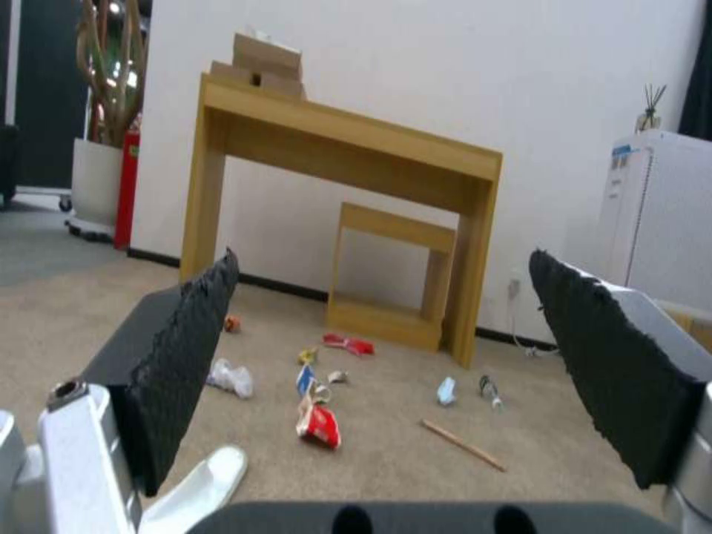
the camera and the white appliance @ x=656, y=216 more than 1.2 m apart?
Yes

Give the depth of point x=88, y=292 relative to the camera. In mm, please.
1455

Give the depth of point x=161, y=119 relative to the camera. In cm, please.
209.0

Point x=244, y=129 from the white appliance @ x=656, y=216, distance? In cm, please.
204.7

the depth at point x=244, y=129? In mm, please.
1819

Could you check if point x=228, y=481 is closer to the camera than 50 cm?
No

